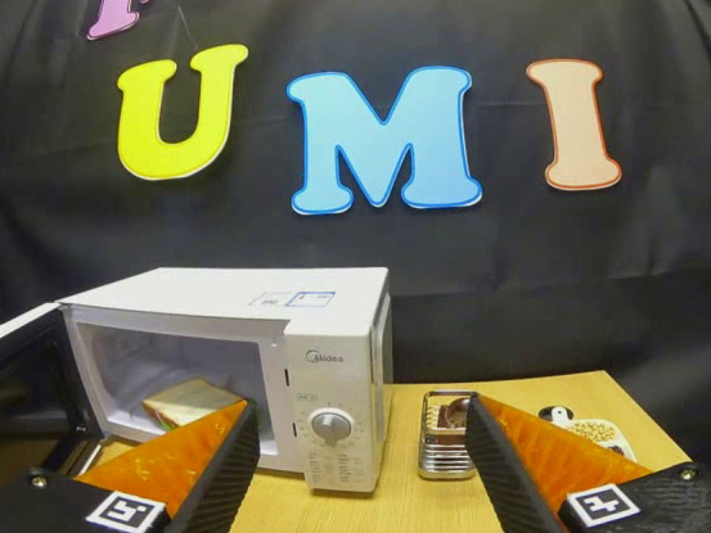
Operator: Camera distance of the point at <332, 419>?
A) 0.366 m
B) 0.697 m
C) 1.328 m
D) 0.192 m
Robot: A) 0.366 m
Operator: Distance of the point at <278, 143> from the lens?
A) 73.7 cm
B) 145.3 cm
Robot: A) 73.7 cm
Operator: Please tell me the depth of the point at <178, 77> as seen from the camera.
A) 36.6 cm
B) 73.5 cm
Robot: B) 73.5 cm
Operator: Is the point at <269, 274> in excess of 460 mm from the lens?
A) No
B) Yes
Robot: B) Yes
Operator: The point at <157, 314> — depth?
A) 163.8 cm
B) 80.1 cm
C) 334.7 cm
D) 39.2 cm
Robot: D) 39.2 cm
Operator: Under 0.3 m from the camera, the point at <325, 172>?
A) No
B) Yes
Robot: A) No
